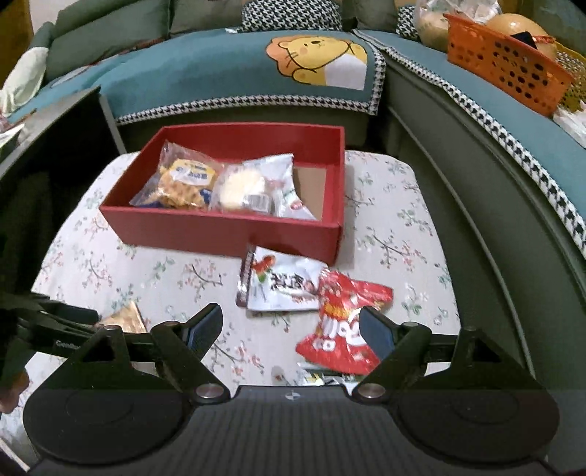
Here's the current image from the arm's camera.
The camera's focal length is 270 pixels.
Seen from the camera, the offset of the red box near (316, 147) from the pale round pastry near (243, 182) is 3.5 inches right, 2.8 inches up and 3.3 inches forward.
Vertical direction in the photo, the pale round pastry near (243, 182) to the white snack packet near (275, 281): down.
